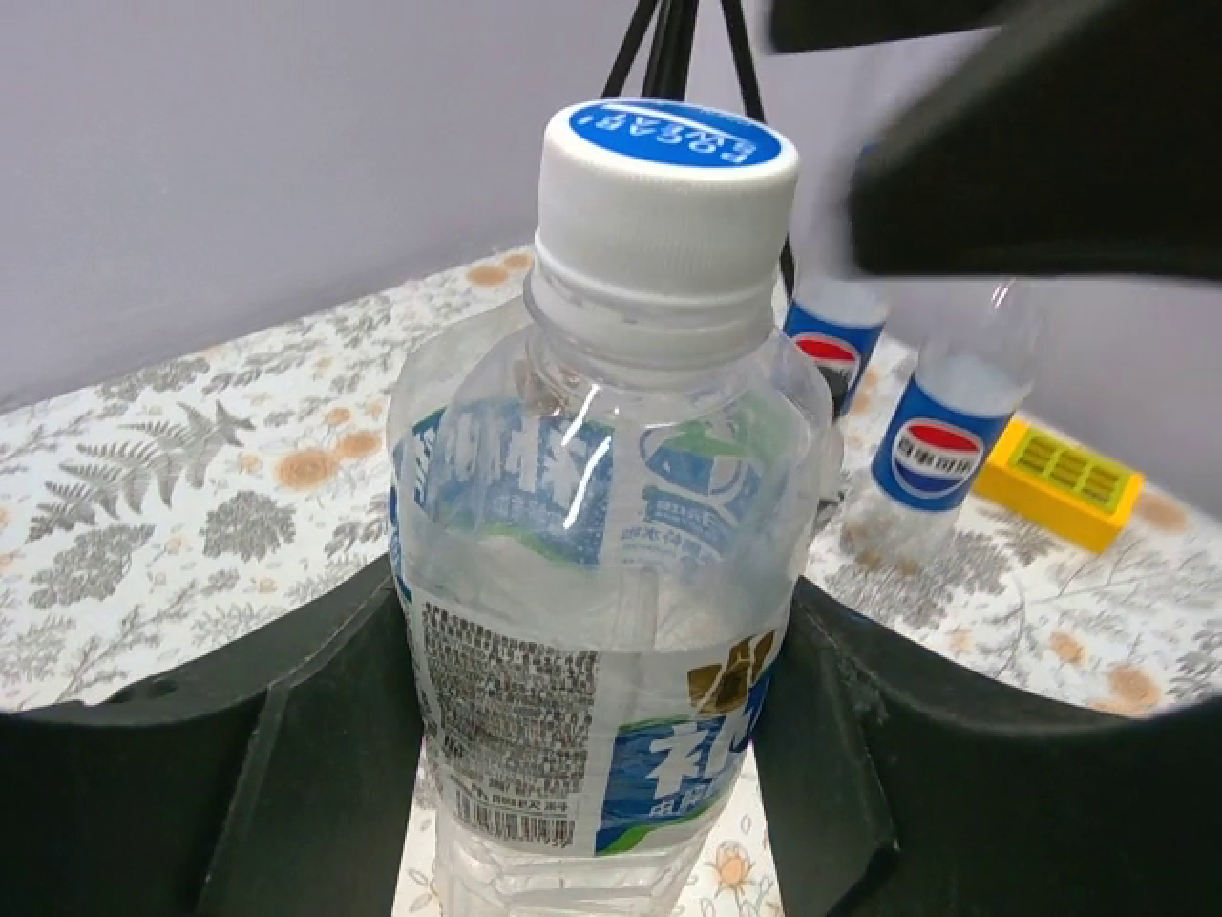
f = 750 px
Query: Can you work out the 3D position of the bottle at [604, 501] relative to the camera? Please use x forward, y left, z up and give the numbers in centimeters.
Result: 8.7, -0.1, -0.4
